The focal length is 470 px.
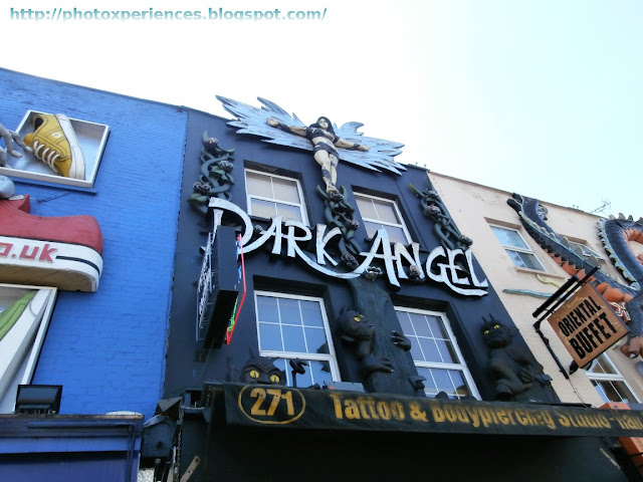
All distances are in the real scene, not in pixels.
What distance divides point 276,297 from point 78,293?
9.89 ft

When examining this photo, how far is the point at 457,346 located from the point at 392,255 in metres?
2.13

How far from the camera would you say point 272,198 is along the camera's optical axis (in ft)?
33.3

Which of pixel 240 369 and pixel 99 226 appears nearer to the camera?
pixel 240 369

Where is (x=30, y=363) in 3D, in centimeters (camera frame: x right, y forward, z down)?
(-338, 548, 142)

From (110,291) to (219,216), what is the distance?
7.18 feet

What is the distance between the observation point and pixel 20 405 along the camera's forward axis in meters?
4.58

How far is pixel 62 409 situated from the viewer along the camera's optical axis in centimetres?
530

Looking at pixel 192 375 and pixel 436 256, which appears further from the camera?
pixel 436 256

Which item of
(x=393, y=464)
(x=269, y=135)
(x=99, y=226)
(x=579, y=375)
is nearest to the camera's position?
(x=393, y=464)

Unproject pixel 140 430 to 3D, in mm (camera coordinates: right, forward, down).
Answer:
(-1857, 4828, 1939)

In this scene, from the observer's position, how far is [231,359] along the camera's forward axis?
642 cm

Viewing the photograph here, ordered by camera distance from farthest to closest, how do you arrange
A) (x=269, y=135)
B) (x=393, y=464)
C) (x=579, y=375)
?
(x=269, y=135) > (x=579, y=375) > (x=393, y=464)

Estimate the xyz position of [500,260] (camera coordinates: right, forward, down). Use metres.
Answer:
(4.35, 11.43, 0.47)

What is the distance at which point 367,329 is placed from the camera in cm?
733

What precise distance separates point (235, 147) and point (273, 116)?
1992mm

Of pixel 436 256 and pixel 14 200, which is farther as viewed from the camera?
pixel 436 256

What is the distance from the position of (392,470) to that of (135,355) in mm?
3526

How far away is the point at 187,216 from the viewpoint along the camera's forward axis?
8.23 meters

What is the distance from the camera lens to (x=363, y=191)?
11.7 meters

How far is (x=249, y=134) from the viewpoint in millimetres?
10898

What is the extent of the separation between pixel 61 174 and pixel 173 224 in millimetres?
2067

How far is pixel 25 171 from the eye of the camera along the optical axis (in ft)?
25.3
